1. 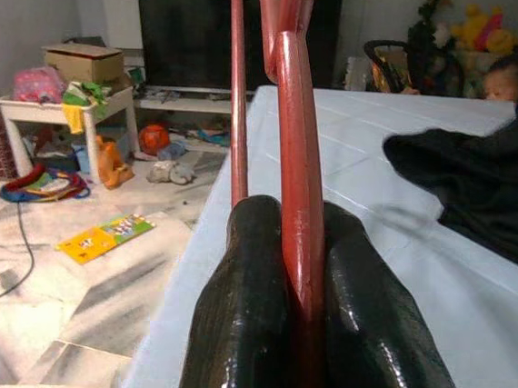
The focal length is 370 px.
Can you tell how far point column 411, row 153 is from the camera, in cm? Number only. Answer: 36.6
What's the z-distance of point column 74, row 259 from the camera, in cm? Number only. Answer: 134.6
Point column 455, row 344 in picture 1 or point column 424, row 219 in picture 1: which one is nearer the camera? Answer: point column 455, row 344 in picture 1
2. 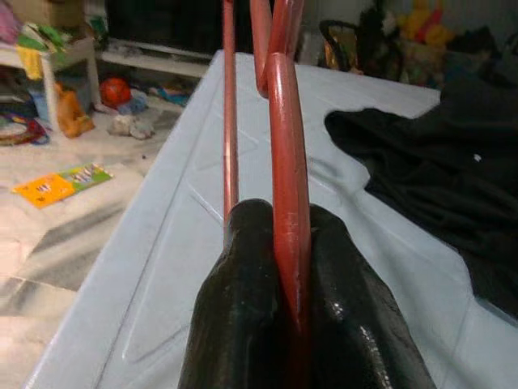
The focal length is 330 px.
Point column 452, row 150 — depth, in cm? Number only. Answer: 28.7
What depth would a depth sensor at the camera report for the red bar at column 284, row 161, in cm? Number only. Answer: 7.1
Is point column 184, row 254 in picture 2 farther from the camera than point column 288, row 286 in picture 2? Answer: yes
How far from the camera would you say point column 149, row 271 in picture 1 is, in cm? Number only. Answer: 129.9
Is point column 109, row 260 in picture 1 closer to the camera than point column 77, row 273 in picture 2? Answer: no
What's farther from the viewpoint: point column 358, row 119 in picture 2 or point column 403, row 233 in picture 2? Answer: point column 358, row 119 in picture 2
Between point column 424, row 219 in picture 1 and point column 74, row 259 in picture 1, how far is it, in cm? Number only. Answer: 132.7
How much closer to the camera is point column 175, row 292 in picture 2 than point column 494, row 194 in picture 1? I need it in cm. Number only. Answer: 9.9
